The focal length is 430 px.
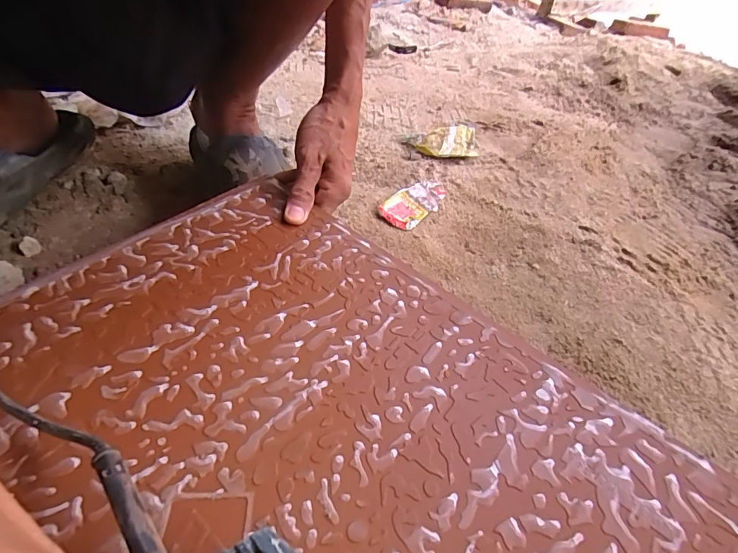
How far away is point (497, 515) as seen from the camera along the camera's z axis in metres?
0.25

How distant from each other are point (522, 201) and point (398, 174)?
0.18 metres

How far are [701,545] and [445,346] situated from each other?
18.9 centimetres

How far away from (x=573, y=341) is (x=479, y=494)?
0.781 ft

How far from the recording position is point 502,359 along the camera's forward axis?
333 mm

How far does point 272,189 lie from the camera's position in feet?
1.49

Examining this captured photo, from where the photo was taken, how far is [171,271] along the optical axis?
365mm

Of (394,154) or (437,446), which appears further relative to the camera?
(394,154)

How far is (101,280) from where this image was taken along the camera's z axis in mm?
351

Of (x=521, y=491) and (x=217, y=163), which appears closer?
(x=521, y=491)

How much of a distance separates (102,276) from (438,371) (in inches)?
11.02

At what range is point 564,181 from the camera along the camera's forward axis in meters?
0.64

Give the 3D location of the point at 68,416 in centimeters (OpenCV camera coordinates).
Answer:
(-19.0, 8.8, 27.3)

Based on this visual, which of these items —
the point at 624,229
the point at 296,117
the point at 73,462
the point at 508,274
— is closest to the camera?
the point at 73,462

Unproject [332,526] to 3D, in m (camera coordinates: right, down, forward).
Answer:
(-0.020, 0.140, 0.242)

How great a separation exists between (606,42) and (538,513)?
54.93 inches

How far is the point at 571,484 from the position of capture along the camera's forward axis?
0.27 meters

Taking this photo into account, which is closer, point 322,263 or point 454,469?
point 454,469

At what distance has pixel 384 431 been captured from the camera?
284 millimetres

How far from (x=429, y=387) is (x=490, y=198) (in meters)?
0.38

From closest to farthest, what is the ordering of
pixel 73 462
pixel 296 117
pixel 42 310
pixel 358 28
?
pixel 73 462, pixel 42 310, pixel 358 28, pixel 296 117

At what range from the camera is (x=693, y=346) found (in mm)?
448

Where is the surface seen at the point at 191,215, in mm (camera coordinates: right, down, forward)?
(-170, -59, 416)
